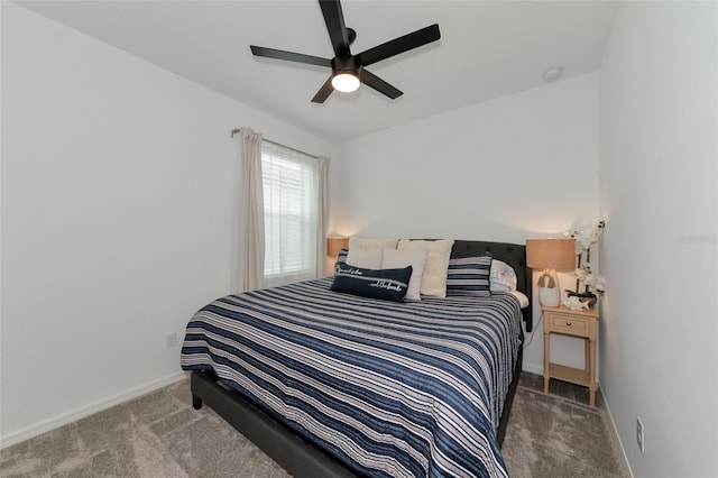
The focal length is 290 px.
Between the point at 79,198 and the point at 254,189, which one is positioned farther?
the point at 254,189

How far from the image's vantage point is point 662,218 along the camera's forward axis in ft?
3.59

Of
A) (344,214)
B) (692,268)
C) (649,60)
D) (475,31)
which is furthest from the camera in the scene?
(344,214)

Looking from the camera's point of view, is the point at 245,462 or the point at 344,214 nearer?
the point at 245,462

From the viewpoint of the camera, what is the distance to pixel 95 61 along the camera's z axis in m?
2.05

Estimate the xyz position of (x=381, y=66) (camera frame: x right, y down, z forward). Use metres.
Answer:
(0.19, -1.41, 2.33)

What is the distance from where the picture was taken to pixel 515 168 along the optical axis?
2.76 meters

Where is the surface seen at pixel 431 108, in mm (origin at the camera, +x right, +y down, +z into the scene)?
(782, -1412, 3080)

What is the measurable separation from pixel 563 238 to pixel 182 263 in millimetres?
3264

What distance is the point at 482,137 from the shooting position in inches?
116

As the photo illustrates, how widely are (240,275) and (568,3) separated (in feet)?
10.6

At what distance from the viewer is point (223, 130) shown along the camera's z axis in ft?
9.25

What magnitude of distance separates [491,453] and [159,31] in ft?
9.83

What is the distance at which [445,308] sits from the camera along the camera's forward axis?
1911 millimetres

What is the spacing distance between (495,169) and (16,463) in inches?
157

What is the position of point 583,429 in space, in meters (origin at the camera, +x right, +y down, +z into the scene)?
(1.42, 1.20, 1.80)

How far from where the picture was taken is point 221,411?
1714mm

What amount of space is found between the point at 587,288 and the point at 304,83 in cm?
300

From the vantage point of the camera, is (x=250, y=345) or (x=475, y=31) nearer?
(x=250, y=345)

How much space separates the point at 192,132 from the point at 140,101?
41 centimetres

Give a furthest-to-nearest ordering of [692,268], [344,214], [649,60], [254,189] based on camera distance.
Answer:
[344,214], [254,189], [649,60], [692,268]

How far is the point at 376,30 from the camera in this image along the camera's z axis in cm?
195

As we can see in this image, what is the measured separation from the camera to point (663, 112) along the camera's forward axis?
108 centimetres
